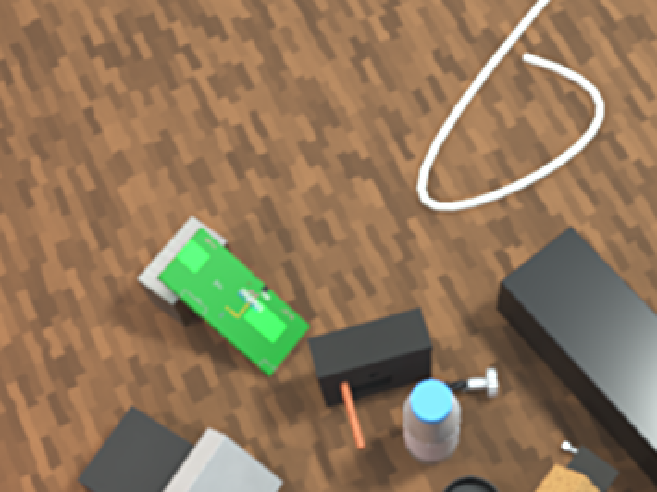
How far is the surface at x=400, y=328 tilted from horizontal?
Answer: about 0°
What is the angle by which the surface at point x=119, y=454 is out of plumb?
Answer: about 90°
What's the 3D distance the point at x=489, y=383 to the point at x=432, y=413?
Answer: about 11.5 cm
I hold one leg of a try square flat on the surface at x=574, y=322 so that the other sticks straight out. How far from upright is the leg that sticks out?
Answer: about 0°
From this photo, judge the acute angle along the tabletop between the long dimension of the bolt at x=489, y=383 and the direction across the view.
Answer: about 3°
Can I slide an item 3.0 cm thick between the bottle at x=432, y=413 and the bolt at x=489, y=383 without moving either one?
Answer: no
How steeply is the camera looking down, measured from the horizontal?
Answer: about 66°
